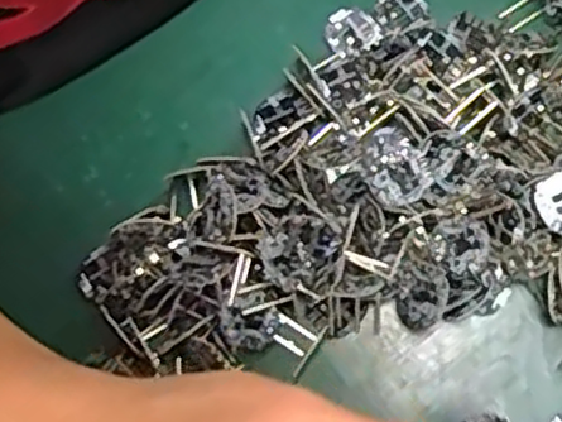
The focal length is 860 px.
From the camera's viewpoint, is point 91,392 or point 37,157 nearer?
point 91,392

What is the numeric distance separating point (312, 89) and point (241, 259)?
7.6 centimetres

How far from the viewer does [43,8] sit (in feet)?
1.109

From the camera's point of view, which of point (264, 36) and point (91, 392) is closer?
point (91, 392)

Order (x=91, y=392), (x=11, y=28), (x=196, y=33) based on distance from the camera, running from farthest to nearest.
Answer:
(x=196, y=33) > (x=11, y=28) > (x=91, y=392)

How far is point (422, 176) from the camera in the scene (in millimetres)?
322

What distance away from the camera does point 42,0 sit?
33.4cm

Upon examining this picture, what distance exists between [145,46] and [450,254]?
0.162m

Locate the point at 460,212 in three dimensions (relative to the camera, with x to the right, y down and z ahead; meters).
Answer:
(0.069, 0.001, 0.323)

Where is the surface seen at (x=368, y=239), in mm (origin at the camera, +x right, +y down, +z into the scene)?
(34, 11, 335)

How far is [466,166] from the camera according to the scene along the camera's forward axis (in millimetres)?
321

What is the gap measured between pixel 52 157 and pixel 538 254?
0.204m

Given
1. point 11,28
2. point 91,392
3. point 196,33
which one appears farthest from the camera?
point 196,33

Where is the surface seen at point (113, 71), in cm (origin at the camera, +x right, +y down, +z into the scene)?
(-7.2, -6.0, 38.0)

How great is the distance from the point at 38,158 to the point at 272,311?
12.2 centimetres

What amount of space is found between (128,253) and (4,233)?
0.173 ft

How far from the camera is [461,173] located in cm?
32.0

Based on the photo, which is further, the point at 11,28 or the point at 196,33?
the point at 196,33

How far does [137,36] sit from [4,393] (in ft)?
0.577

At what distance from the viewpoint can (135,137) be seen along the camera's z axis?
371 mm

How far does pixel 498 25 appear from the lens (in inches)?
14.05

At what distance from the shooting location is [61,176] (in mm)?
370

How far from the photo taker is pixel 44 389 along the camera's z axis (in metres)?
0.268
